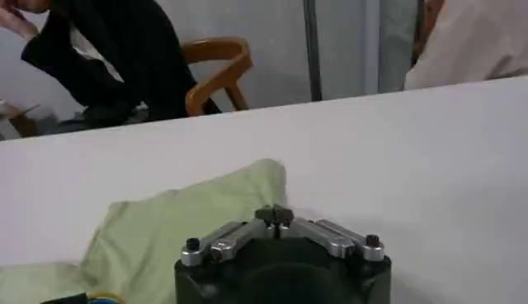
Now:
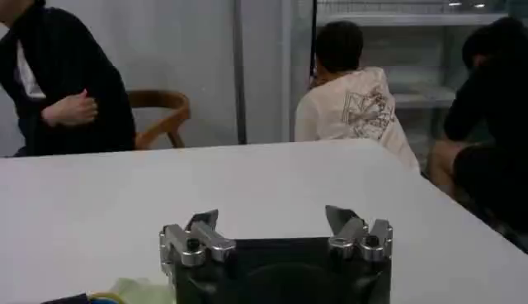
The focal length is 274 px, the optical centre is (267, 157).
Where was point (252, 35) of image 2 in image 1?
out of view
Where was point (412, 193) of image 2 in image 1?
out of view
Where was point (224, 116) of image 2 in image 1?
[294, 63]
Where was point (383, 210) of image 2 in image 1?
out of view
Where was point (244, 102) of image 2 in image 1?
[318, 44]
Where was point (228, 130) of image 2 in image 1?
[299, 80]
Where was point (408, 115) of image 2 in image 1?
out of view
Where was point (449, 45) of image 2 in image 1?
out of view
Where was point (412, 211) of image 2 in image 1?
out of view
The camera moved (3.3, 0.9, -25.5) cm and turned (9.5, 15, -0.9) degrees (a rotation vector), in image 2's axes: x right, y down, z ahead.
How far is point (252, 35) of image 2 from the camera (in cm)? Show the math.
Same point in image 1: out of view, so can't triangulate
Depth ≈ 171.7 cm
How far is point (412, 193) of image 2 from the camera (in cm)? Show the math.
Same point in image 1: out of view, so can't triangulate
Depth ≈ 46.2 cm
